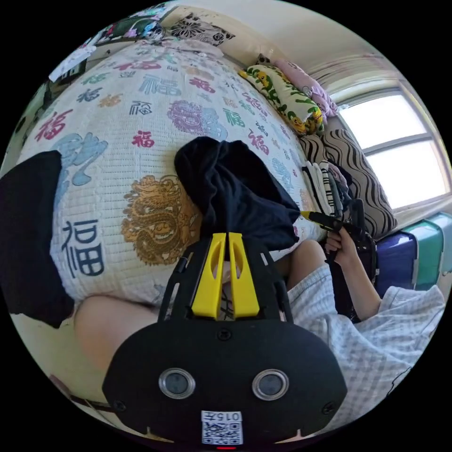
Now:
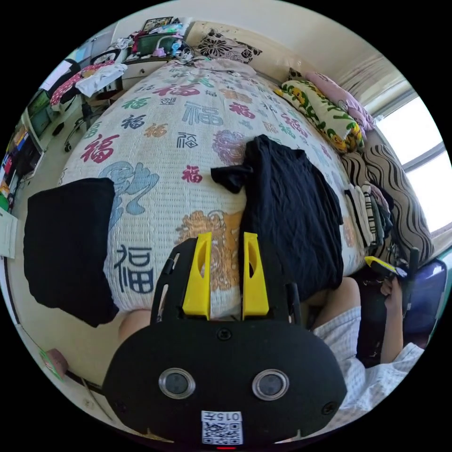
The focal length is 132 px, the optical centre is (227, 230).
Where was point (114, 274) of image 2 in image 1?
[62, 258]
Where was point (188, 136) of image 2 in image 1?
[142, 104]
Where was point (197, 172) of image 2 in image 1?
[148, 137]
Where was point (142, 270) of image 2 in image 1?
[89, 247]
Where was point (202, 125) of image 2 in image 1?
[159, 94]
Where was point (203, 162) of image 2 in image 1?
[156, 127]
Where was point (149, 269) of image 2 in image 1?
[97, 244]
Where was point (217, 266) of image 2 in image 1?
[174, 235]
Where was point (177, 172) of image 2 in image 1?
[127, 137]
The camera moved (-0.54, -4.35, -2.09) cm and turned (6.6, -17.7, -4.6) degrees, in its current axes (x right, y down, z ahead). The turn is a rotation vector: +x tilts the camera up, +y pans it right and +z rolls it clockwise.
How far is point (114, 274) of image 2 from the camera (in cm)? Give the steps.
In image 1: (62, 258)
Lens distortion: too large to triangulate
Depth by eye: about 18.5 cm
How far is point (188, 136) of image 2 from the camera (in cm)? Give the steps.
In image 1: (142, 104)
Lens distortion: too large to triangulate
Depth by eye: about 31.1 cm
